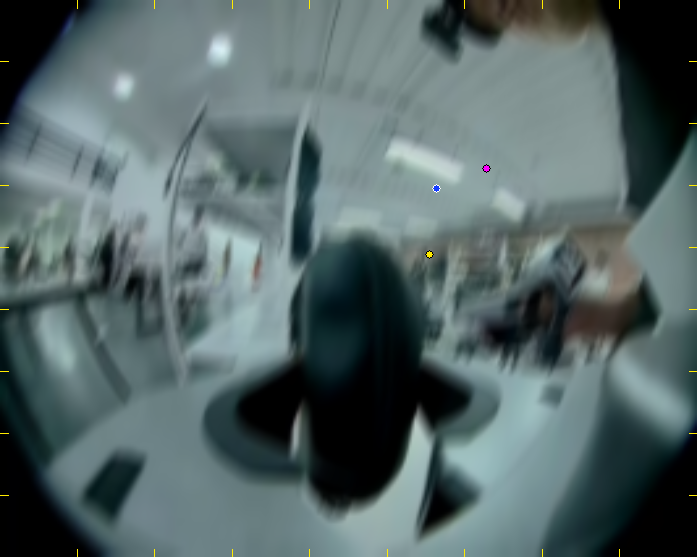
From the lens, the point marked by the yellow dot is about 5.27 m away.
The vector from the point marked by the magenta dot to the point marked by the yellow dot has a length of 3.56 m.
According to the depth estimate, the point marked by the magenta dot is 1.91 m from the camera.
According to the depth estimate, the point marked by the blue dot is 3.07 m from the camera.
